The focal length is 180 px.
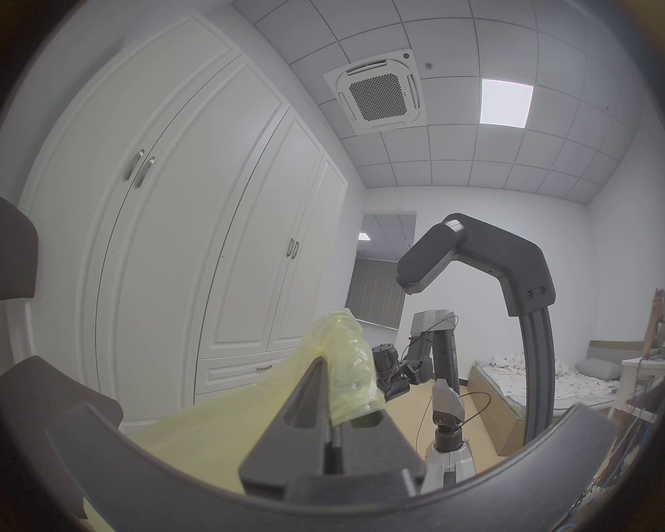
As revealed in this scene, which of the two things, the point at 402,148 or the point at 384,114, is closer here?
the point at 384,114

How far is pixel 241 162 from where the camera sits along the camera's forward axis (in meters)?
0.654

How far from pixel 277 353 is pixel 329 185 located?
3.845 feet

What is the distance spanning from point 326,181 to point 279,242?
596 mm

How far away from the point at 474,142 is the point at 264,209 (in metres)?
2.532

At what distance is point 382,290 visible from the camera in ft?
21.448

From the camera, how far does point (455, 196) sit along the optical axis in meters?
2.388

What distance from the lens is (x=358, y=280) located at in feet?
21.776

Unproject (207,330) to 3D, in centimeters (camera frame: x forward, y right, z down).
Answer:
(62.3, -51.2, 26.2)

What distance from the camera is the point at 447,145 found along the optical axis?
1.769 m

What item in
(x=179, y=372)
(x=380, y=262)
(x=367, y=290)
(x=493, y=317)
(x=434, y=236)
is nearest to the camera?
(x=434, y=236)

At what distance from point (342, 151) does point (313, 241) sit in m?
1.957

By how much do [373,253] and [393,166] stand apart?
4307 mm

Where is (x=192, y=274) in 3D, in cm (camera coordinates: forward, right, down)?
(56.0, -51.3, 2.9)

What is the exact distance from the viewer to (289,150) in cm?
86.1

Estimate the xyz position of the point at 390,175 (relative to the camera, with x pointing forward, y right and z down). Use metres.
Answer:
(2.733, 0.988, -1.522)

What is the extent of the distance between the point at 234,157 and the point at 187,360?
0.851 m

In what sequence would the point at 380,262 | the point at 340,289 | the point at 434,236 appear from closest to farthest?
the point at 434,236, the point at 340,289, the point at 380,262

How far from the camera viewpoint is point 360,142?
2211mm

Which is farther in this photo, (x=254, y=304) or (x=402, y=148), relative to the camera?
(x=402, y=148)

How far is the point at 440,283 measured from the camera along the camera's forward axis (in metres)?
2.268

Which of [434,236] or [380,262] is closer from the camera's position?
[434,236]

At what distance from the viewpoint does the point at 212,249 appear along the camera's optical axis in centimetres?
62.0
